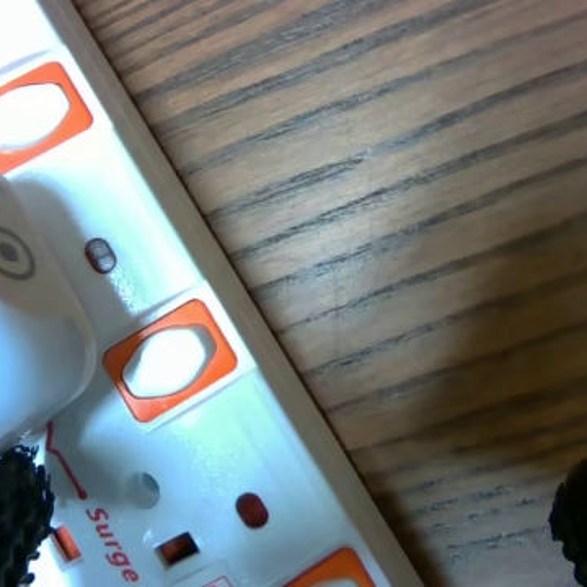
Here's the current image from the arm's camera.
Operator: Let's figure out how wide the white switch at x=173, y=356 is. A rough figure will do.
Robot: 1 centimetre
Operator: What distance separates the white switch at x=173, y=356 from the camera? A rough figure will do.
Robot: 10 centimetres
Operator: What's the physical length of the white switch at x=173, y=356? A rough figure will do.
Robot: 2 centimetres
